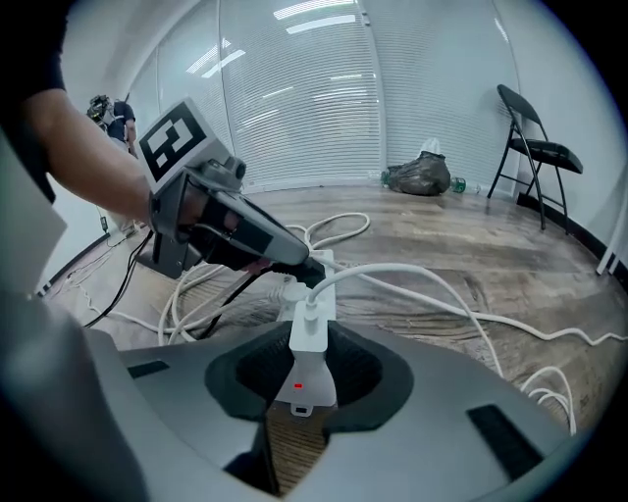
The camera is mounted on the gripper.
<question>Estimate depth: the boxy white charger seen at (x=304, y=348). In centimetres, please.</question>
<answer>8.6</answer>
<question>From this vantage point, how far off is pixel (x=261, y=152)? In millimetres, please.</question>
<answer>958</answer>
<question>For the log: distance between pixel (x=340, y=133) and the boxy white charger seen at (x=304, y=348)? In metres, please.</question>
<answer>1.046</answer>
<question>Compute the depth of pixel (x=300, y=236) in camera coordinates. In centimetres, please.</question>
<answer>35.8</answer>
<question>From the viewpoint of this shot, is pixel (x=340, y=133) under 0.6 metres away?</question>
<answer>No.</answer>
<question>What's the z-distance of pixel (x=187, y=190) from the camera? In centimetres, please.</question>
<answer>10.0</answer>
